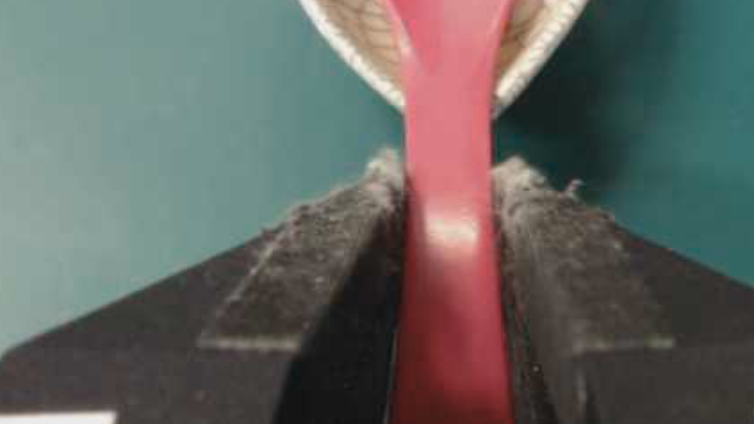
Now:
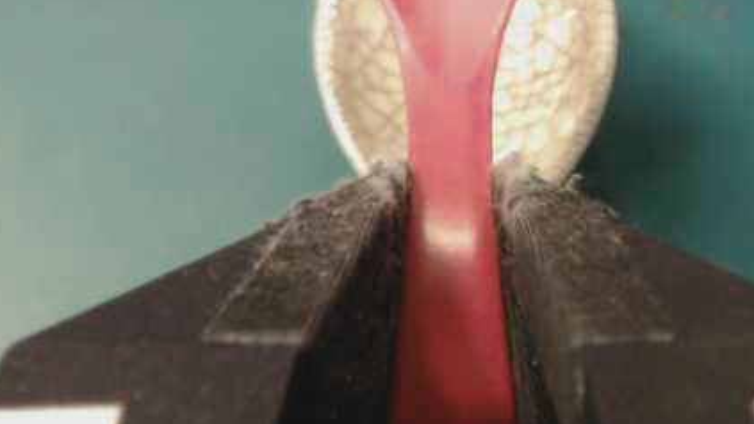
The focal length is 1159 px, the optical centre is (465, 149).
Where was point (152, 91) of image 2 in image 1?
out of view
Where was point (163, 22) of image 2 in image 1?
out of view
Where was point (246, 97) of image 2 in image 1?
out of view
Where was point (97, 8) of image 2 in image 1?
out of view
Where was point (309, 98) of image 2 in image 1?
out of view
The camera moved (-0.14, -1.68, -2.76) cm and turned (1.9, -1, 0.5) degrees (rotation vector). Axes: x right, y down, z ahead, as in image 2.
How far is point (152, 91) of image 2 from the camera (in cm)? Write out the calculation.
In image 1: out of view, so can't triangulate
Depth by eye ≈ 27.4 cm
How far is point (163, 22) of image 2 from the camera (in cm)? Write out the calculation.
In image 1: out of view, so can't triangulate
Depth by eye ≈ 28.6 cm
